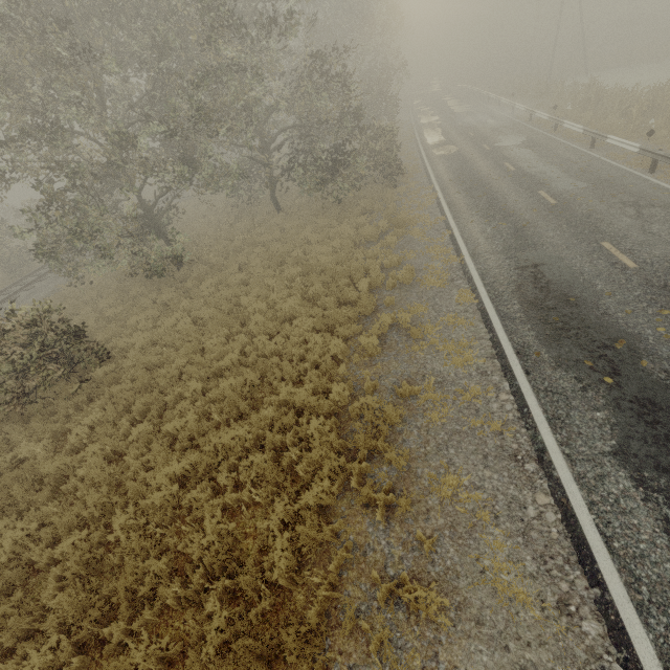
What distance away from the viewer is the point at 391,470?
19.9 feet

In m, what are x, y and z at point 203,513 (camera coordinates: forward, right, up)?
(6.17, -2.42, -3.29)

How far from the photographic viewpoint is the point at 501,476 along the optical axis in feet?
18.2

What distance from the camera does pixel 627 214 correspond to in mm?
10711

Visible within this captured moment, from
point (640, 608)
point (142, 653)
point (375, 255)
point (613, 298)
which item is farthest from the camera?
point (375, 255)

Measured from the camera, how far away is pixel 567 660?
3.81 meters

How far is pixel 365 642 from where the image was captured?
14.2 feet

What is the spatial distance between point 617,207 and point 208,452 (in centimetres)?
1445

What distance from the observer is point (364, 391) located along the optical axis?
25.3ft

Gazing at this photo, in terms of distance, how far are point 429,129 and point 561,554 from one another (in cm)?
3408

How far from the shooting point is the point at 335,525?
5371 mm

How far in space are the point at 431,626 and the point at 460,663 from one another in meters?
0.43

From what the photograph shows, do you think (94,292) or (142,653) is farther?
(94,292)

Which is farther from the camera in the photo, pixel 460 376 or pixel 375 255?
pixel 375 255

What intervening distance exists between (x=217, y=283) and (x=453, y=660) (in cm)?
1387

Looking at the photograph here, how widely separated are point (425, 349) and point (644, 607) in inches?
214

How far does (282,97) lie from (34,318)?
524 inches

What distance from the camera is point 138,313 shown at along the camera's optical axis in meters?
12.5

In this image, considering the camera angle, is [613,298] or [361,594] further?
[613,298]

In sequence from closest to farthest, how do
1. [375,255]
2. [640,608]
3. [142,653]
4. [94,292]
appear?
[640,608] → [142,653] → [375,255] → [94,292]

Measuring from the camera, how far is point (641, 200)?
1129 cm

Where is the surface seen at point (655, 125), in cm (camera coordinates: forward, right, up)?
(1631, 1562, 1022)
